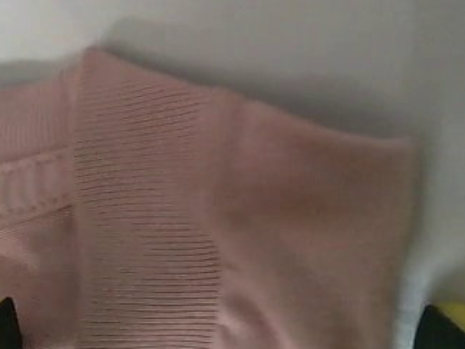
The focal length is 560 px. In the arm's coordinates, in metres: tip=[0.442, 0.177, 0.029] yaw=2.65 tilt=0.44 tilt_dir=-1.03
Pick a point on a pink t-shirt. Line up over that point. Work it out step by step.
Pink t-shirt: pixel (193, 243)
Spot straight below the gripper: (222, 318)
Offset right in the image ≈ -0.006 m
Offset up in the image ≈ 0.011 m
Image right, in the arm's axes = (cos(yaw), sin(yaw)) = (cos(2.65), sin(2.65)) = (-0.882, 0.472)
Image up, in the arm's axes = (-sin(yaw), cos(yaw)) = (-0.472, -0.882)
Move = offset right × image right + offset up × image up = -0.006 × (-0.882, 0.472) + 0.011 × (-0.472, -0.882) = (0.000, -0.013) m
Target = tip + move = (0.442, 0.177) + (0.000, -0.013) = (0.442, 0.164) m
Length of the move = √(0.000² + (-0.013)²) = 0.013 m
Lined up before moving (within 0.02 m)? 0.013 < 0.02, so yes
